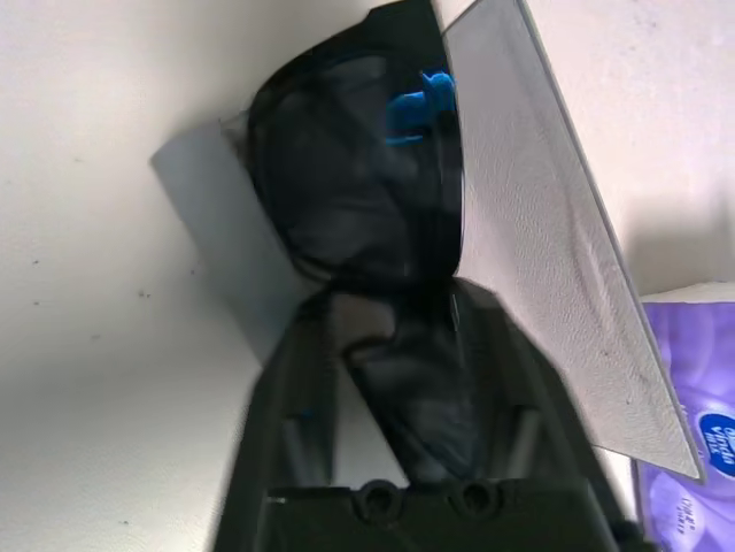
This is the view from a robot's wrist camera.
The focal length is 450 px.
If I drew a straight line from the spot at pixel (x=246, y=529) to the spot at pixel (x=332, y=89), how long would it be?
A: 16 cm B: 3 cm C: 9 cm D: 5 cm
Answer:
C: 9 cm
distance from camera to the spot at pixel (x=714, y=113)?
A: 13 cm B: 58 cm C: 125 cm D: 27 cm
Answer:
D: 27 cm
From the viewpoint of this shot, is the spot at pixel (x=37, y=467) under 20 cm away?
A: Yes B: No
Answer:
A: Yes
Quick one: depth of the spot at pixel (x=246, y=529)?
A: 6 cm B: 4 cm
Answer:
A: 6 cm
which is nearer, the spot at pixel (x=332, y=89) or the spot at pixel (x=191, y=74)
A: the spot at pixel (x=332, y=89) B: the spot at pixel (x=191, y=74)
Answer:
A: the spot at pixel (x=332, y=89)
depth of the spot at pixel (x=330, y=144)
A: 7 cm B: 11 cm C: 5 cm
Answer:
B: 11 cm
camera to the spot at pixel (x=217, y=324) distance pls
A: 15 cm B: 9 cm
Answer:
A: 15 cm
